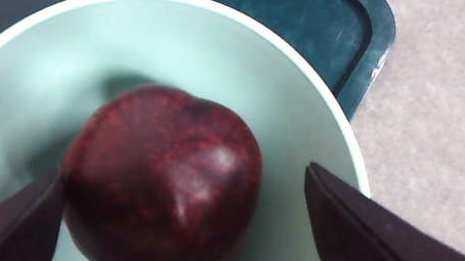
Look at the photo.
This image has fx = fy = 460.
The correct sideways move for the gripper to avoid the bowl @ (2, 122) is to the right.
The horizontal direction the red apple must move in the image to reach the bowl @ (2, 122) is left.
